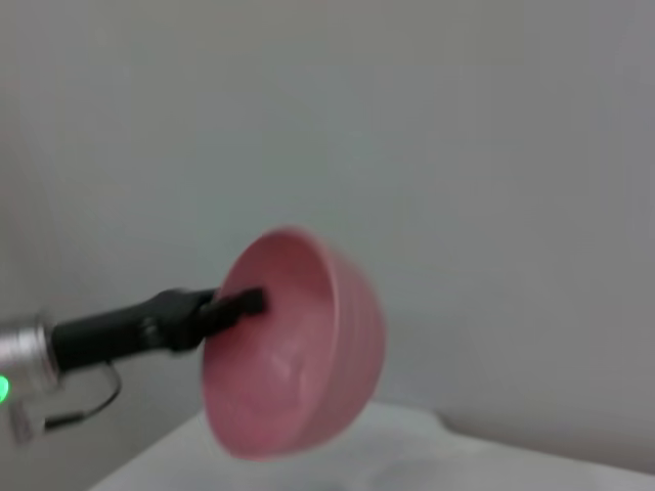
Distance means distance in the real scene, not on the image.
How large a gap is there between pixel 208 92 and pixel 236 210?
0.445 ft

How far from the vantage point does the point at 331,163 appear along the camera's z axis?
21.95 inches

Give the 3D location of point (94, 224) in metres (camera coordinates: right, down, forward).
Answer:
(-0.388, -0.036, 1.011)

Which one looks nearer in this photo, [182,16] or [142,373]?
[182,16]

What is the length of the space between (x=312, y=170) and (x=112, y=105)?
35.5cm

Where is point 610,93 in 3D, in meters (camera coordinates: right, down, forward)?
(0.157, -0.087, 0.356)

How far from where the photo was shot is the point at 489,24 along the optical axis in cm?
38.9

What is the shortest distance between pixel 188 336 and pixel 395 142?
218 mm

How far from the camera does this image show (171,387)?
115.7 cm

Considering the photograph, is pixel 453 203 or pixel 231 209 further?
pixel 231 209

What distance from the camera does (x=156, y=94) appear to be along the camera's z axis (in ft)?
2.34

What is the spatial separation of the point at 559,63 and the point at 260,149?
1.078ft

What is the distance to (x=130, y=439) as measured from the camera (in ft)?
4.69

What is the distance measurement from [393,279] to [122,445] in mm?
1087

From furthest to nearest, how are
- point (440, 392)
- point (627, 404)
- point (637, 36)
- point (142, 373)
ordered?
point (142, 373) → point (440, 392) → point (627, 404) → point (637, 36)

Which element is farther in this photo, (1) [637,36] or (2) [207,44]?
(2) [207,44]

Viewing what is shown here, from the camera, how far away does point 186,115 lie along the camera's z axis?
68.9 centimetres

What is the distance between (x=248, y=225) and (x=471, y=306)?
296 mm

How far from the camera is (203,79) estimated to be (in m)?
0.64

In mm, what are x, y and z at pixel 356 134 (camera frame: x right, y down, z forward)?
(19, -94, 519)

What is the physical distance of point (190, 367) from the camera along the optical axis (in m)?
1.05

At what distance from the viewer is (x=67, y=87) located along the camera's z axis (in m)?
0.86

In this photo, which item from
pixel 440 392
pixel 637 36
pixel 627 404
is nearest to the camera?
pixel 637 36
